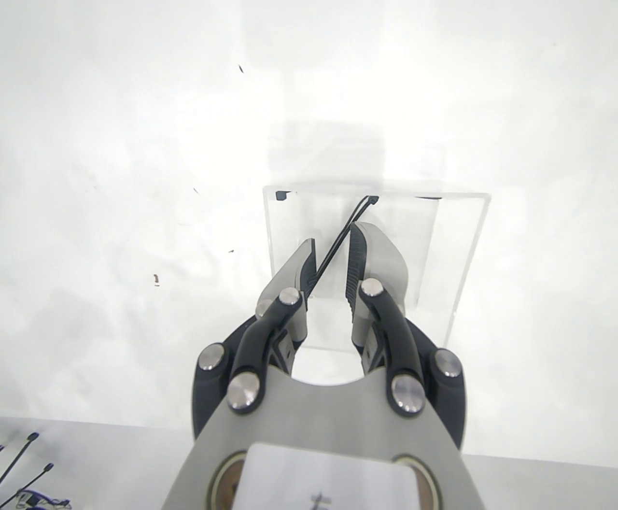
- Depth estimate for the spot at pixel (517, 14), please. Measure in m.
= 0.090
- Depth estimate for the spot at pixel (289, 278), please. Measure in m.
= 0.098
- Depth estimate for the spot at pixel (182, 137), please. Measure in m.
= 0.128
- Depth estimate for the spot at pixel (398, 62), please. Measure in m.
= 0.102
- Depth estimate for the spot at pixel (183, 58), please. Measure in m.
= 0.113
- Depth estimate for the spot at pixel (414, 367), please. Measure in m.
= 0.059
- What's the depth to the spot at pixel (324, 362) (m)?
= 0.187
